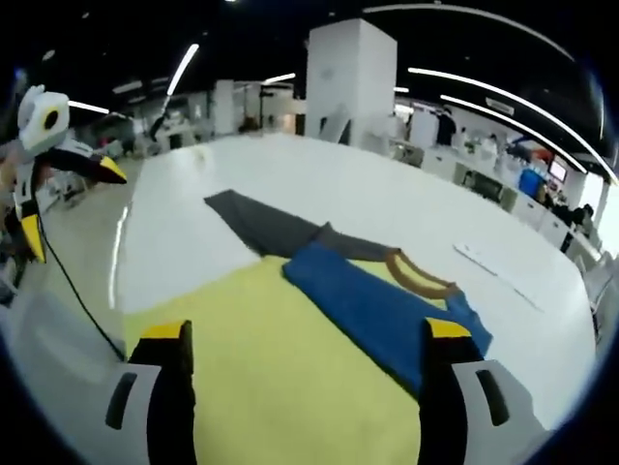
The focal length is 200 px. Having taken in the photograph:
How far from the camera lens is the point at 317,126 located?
2.890 metres

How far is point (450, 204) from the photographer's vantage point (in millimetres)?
553

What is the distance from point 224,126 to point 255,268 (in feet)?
19.224

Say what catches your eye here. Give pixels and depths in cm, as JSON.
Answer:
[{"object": "garment", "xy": [378, 304], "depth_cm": 24.3}, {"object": "template", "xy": [479, 259], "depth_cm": 32.4}]

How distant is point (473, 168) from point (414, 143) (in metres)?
0.756

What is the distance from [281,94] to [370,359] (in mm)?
6224

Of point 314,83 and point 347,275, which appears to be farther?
point 314,83

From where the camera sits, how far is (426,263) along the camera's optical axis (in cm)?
31.8

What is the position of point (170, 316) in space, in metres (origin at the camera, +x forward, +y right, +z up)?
(0.208, -0.174, -0.108)

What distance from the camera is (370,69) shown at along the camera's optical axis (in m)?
2.067

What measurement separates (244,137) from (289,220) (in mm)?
1431

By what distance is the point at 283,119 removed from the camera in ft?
16.897

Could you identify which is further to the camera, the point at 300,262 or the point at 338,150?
the point at 338,150

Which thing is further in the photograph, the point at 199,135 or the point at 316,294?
the point at 199,135

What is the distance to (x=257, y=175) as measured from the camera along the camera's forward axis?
0.650 metres

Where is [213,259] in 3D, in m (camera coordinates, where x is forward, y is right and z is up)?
(0.309, -0.150, -0.042)

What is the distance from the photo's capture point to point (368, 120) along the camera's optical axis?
97.30 inches

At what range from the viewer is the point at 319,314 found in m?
0.235
